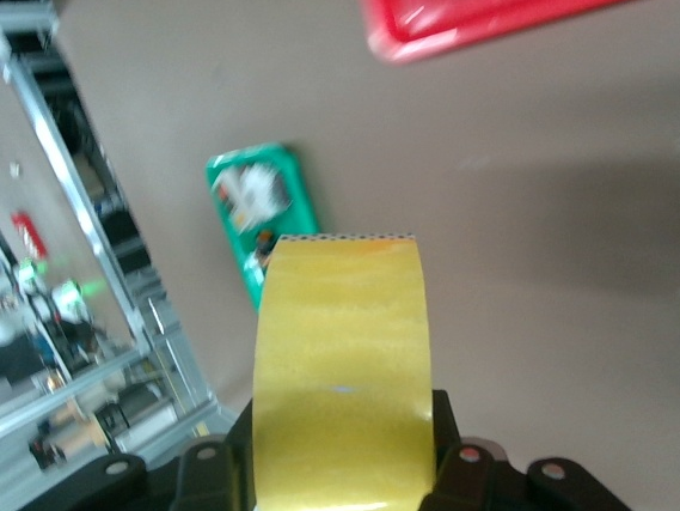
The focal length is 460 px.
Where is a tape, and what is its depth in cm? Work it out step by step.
Pixel: (343, 460)
Endpoints: (253, 383), (430, 383)
Span in pixels = 430 - 253 = 177 px
Physical span ~ 4.9 cm
Depth = focal length * physical span / span in pixels = 460 * 4.9 / 177 = 12.7 cm
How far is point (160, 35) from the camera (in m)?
0.82
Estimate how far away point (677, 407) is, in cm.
45.3
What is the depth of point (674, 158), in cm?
37.0
